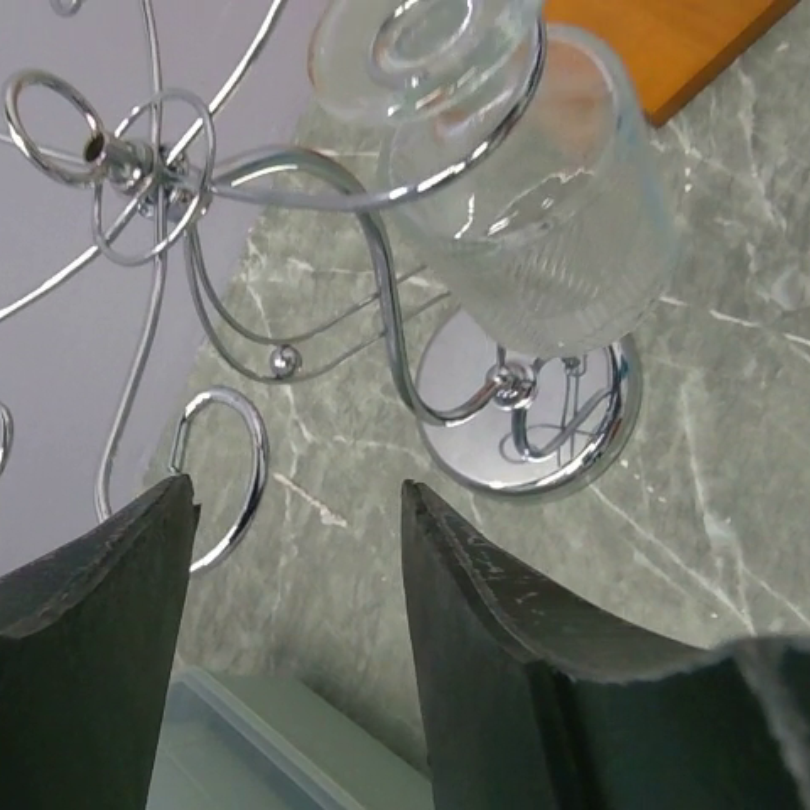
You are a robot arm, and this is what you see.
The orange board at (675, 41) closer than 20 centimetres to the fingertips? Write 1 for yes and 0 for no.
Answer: 0
